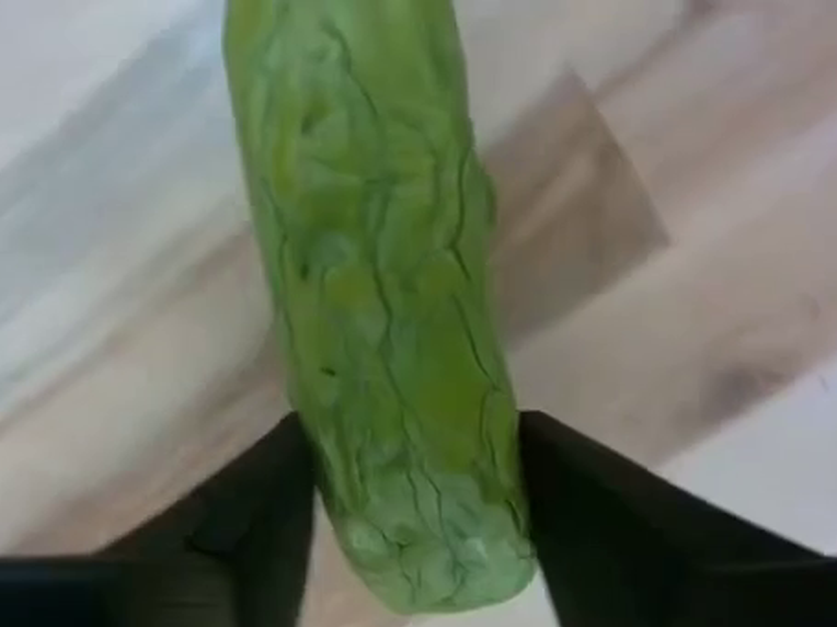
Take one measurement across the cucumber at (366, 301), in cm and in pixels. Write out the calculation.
Actual size ~ 3.3 cm
Edge pixels: (277, 319), (486, 277)
Size in pixels = sqrt((486 - 277)**2 + (319 - 277)**2) = 213 px
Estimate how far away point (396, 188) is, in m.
0.084
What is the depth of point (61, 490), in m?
0.129
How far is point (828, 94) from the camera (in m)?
0.111
